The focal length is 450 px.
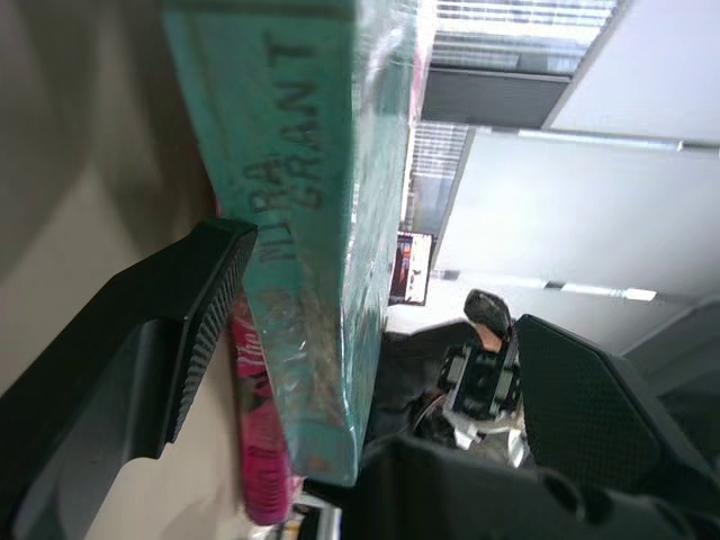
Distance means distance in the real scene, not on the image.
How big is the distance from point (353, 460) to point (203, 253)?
15.4 cm

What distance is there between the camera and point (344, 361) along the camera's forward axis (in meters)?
0.143

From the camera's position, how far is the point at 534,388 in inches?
3.85

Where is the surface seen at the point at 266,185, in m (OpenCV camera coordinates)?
(-0.019, -0.018, 0.090)

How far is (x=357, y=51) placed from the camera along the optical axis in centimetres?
6.9

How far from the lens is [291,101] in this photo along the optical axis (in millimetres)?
75

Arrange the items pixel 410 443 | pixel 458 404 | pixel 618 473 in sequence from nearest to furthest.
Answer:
1. pixel 410 443
2. pixel 618 473
3. pixel 458 404

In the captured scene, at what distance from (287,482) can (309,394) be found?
133 millimetres

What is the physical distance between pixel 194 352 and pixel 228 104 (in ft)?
0.140

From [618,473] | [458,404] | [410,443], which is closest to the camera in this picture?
[410,443]

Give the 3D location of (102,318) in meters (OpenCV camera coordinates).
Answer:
(-0.036, 0.007, 0.061)

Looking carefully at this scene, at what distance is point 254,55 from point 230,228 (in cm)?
3.0

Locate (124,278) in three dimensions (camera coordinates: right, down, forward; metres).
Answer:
(-0.037, 0.001, 0.069)

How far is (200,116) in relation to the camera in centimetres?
8.0

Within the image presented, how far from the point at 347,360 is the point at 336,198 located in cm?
7.1

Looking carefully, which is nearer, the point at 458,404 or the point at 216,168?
the point at 216,168

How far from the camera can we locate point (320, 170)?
0.280ft

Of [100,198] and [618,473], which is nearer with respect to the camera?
[618,473]

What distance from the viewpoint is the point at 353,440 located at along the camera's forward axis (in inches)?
7.48

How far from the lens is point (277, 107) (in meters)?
0.076

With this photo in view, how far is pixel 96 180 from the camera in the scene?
0.094 meters

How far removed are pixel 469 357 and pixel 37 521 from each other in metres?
0.353

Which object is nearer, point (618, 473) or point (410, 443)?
point (410, 443)
